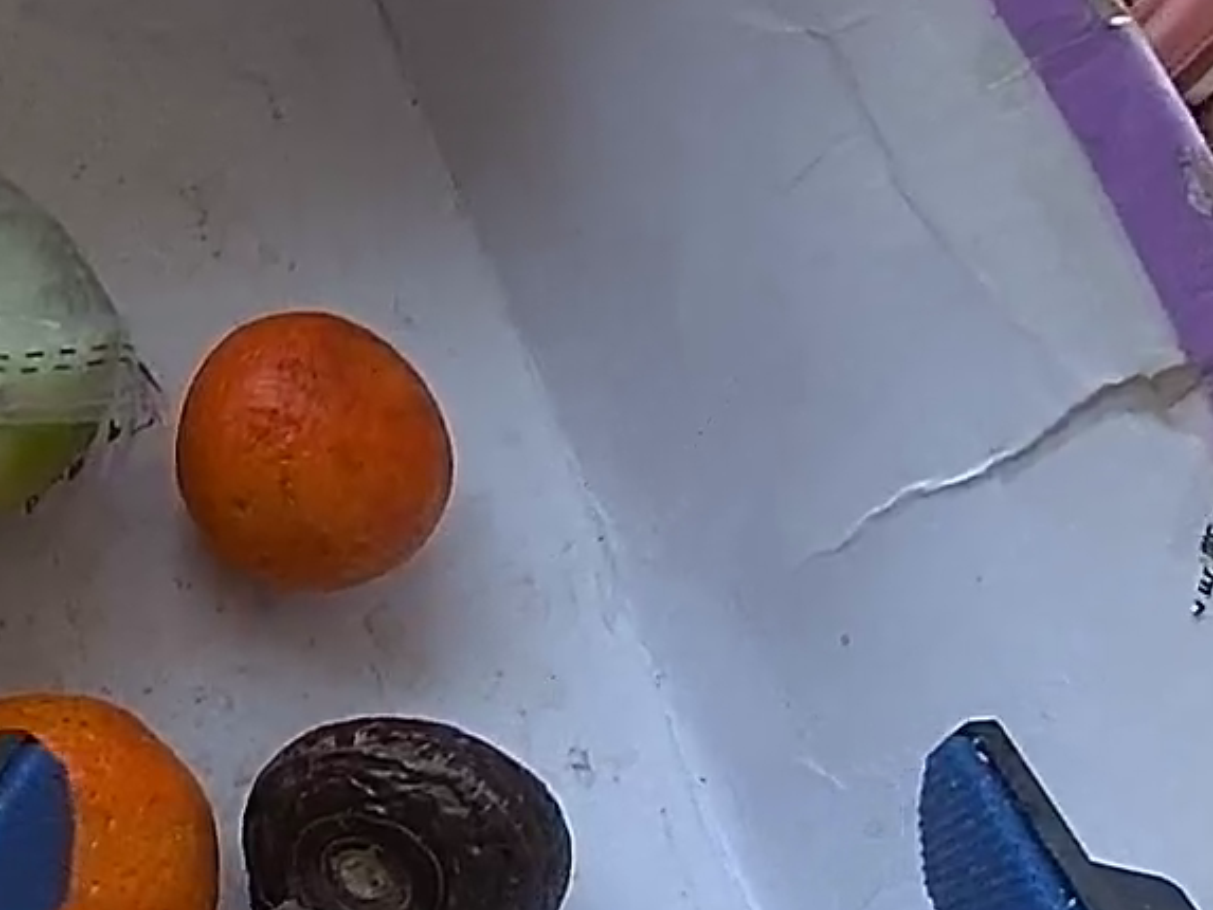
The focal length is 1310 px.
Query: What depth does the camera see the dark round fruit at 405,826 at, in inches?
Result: Roughly 6.0 in.
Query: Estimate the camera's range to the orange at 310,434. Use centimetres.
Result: Roughly 16.4 cm.
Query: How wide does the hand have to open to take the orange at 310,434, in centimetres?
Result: Roughly 3.6 cm.
